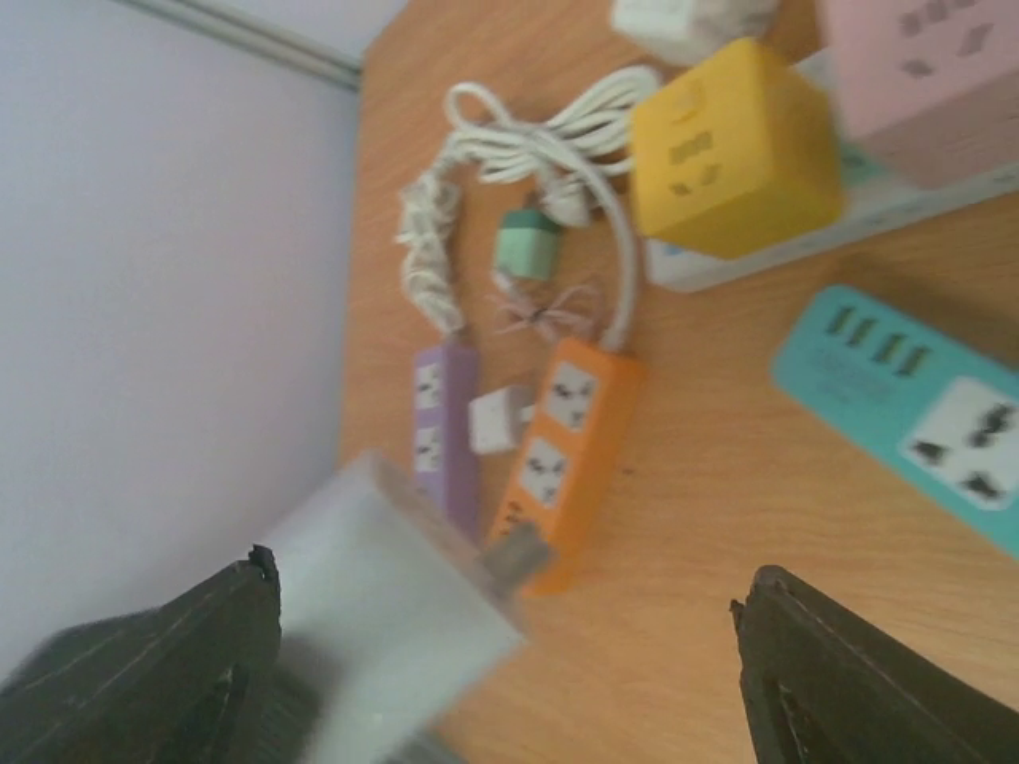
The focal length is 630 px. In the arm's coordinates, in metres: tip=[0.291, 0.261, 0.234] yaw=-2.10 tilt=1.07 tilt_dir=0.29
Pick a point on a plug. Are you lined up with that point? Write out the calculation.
Plug: at (382, 613)
Where the gripper would land if lowered straight down: (1002, 541)
Gap right in the image ≈ -0.034 m
Gap up in the image ≈ -0.006 m
Image right, in the arm's axes = (cos(yaw), sin(yaw)) = (cos(-2.10), sin(-2.10)) = (-0.505, -0.863)
Image up, in the arm's axes = (-sin(yaw), cos(yaw)) = (0.863, -0.505)
Move = gap right × image right + gap up × image up = -0.034 × (-0.505, -0.863) + (-0.006) × (0.863, -0.505) = (0.012, 0.032) m
Goal = tip + move = (0.291, 0.261) + (0.012, 0.032) = (0.303, 0.293) m
Distance to move = √(0.012² + 0.032²) = 0.034 m
Lined up (within 0.02 m)? 0.034 ≥ 0.02, so no
